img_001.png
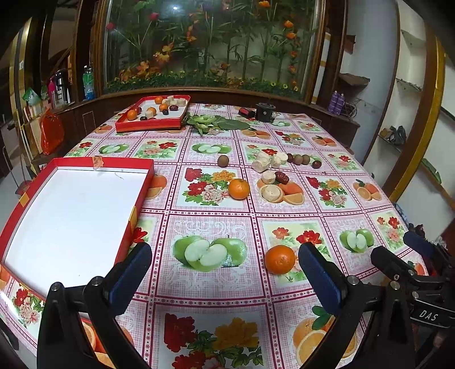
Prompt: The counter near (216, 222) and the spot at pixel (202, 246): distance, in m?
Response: 0.04 m

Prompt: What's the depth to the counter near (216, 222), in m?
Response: 0.23 m

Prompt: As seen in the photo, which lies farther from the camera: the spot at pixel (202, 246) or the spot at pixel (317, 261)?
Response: the spot at pixel (202, 246)

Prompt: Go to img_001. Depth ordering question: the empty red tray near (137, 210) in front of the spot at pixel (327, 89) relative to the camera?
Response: yes

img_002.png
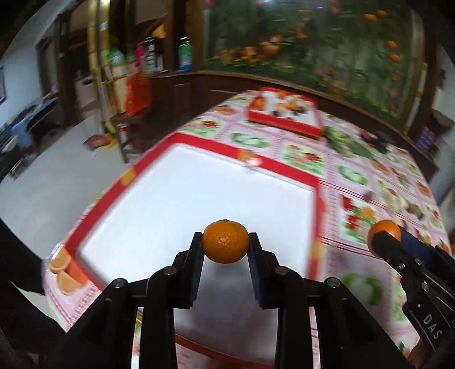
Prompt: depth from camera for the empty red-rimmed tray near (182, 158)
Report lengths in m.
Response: 0.29 m

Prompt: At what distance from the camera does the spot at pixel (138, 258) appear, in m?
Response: 0.17 m

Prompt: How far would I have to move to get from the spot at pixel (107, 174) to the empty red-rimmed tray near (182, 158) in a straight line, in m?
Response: 1.50 m

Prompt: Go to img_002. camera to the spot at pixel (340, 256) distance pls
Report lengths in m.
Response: 0.18 m

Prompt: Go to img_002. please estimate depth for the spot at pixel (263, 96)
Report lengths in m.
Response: 0.52 m

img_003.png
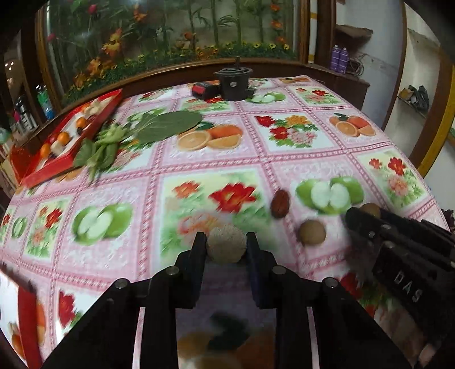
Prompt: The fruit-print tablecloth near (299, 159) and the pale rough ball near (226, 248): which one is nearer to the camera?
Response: the pale rough ball

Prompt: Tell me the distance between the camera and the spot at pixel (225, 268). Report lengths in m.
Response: 0.12 m

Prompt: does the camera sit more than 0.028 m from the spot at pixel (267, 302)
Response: yes

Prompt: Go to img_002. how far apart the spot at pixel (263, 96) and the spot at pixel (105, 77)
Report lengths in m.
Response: 1.77 m

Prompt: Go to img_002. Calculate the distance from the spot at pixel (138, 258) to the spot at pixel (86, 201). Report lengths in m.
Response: 1.45 m

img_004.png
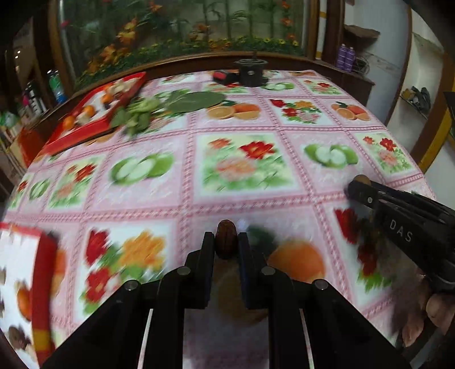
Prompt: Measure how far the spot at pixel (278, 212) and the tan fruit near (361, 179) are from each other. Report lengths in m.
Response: 0.10 m

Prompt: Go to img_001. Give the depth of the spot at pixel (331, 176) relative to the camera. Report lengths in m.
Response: 0.35 m

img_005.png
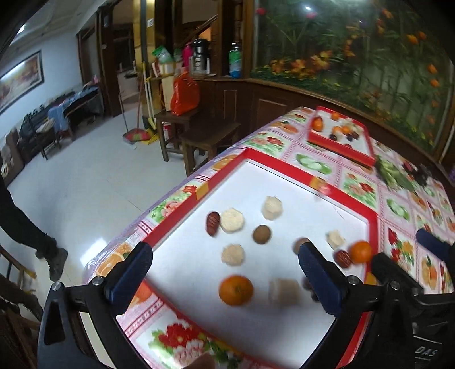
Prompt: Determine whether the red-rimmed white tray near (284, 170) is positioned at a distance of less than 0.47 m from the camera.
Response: yes

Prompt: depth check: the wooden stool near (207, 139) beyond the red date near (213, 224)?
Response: yes

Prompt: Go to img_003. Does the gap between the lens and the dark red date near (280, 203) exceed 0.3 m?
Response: no

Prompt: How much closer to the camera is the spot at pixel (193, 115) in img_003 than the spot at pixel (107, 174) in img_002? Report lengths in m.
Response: 1.10 m

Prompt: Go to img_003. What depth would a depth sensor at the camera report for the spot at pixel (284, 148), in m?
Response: 0.20 m

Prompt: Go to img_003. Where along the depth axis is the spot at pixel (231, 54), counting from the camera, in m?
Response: 0.85 m

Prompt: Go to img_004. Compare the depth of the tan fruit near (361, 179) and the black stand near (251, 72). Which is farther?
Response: the black stand

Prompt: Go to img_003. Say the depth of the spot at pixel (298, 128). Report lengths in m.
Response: 0.23 m

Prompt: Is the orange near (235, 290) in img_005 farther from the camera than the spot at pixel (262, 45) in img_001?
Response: no

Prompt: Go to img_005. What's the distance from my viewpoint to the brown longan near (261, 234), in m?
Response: 0.19 m

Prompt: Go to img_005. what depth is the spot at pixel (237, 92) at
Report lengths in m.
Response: 1.26 m

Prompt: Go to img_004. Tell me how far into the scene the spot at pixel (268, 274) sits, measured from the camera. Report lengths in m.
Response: 0.07 m

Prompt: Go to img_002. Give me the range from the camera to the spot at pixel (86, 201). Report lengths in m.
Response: 1.14 m

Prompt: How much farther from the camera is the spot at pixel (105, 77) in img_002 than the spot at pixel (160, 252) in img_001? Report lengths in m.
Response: 1.02 m

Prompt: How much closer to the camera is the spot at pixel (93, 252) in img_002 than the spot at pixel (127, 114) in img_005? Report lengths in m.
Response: 2.54 m

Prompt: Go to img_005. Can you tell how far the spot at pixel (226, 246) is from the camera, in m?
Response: 0.18 m

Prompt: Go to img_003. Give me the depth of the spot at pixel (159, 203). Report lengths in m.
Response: 0.15 m

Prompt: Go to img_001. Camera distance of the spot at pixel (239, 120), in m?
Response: 0.56 m

